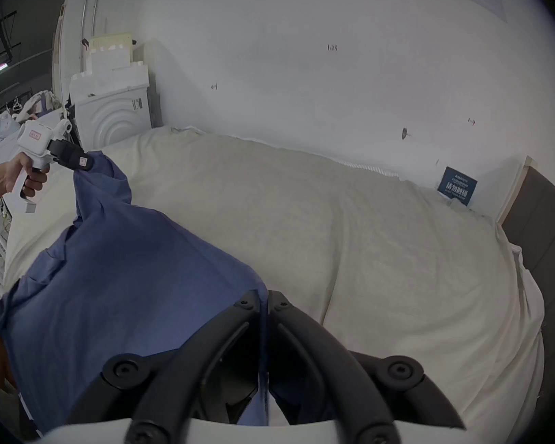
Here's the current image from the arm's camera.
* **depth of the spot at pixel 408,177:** 0.678 m
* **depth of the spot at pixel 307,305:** 0.260 m
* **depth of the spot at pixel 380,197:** 0.508 m
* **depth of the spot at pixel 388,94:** 0.548 m
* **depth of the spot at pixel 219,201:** 0.436 m
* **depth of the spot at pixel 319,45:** 0.543 m
